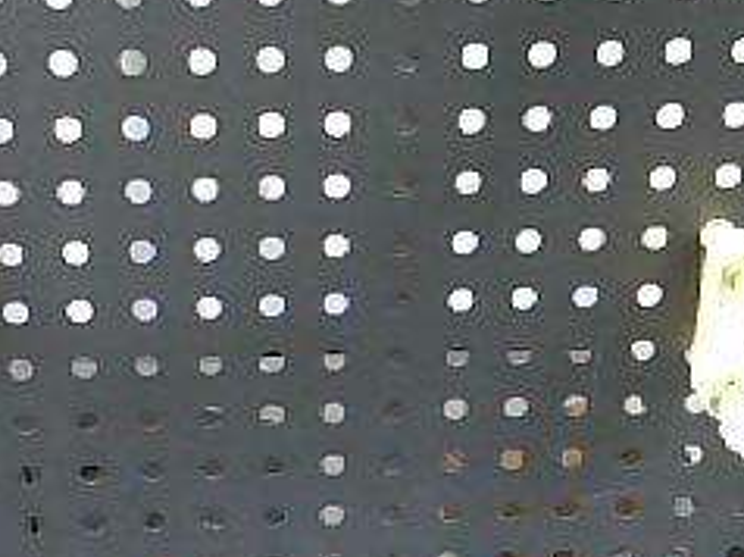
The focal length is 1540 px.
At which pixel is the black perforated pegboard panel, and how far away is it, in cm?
(29, 336), 38.2 cm
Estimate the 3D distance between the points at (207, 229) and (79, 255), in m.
0.032
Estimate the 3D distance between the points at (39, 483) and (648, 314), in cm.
16.2
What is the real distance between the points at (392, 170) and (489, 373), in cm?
6.1
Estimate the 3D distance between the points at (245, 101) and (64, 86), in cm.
4.2
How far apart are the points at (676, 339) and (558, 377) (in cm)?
3.1
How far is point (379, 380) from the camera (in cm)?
39.4
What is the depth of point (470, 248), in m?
0.379
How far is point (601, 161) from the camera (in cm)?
36.8
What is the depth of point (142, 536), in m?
0.411
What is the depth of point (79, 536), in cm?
40.9
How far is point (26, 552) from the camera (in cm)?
41.1
